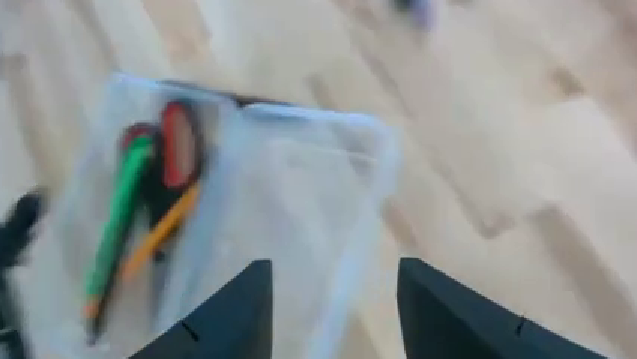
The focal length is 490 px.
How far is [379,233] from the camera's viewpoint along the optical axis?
0.306 meters

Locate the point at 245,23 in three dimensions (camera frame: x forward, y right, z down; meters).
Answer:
(0.375, -0.056, -0.118)

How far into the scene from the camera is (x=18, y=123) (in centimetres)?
45.7

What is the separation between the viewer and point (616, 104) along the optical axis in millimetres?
270

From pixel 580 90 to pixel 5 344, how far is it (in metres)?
0.466

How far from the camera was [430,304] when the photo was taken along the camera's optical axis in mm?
88

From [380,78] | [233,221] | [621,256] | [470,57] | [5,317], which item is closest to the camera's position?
[621,256]

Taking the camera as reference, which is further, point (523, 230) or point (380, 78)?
point (380, 78)

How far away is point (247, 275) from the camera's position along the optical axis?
94 mm

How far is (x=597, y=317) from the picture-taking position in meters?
0.254

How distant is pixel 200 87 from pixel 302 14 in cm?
9.6

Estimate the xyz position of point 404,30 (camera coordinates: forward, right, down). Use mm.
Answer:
(324, 56, -96)

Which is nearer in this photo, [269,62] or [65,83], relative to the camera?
[269,62]

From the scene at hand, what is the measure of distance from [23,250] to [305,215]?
0.171 m

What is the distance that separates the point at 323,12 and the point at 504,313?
0.305m

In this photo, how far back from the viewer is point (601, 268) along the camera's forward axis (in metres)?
0.258

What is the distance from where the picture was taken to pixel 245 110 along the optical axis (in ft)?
1.066

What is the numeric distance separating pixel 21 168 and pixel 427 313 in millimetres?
465

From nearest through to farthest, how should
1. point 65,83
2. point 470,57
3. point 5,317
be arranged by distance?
point 470,57 → point 5,317 → point 65,83

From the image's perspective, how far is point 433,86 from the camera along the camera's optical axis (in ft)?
1.018

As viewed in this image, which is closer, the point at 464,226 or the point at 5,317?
the point at 464,226

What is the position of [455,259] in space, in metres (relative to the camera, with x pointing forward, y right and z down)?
(0.286, 0.079, 0.046)

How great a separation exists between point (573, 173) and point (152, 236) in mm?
278
